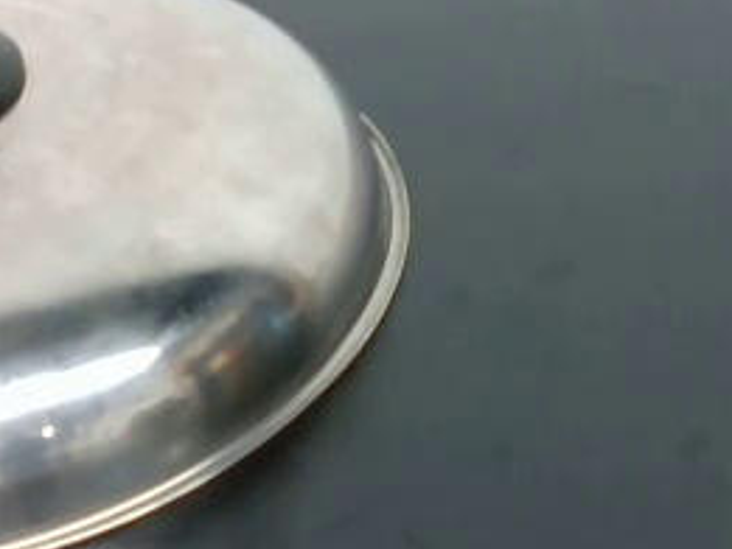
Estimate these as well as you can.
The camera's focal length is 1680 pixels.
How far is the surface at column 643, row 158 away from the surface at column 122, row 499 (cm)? roughly 15.2 cm
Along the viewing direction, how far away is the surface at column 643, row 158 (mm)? Depth: 381 mm.
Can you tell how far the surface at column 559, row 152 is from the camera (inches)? It's 15.1 in away.
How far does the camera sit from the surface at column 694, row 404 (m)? Roughly 0.317 m.
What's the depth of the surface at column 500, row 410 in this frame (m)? It's roughly 0.317 m from the lens.
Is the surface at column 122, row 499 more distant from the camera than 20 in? No.
